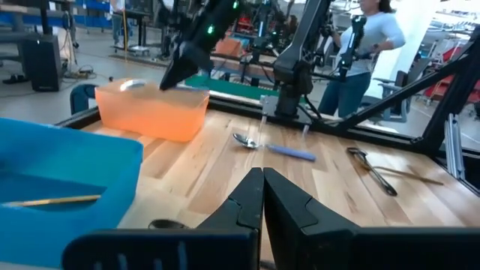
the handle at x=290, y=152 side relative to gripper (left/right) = Right
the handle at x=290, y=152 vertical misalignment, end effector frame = 131 mm down
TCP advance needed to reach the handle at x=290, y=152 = 331 mm
